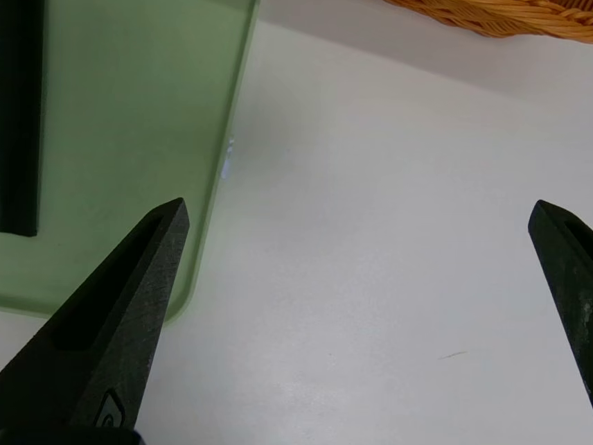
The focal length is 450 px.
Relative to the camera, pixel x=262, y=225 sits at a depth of 0.314 meters.
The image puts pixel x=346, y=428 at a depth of 0.317 meters.
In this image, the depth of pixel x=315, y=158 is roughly 0.322 meters.
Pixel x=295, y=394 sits 0.312 meters from the camera.
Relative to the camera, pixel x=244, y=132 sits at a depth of 0.315 meters.
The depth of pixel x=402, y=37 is 0.337 meters.
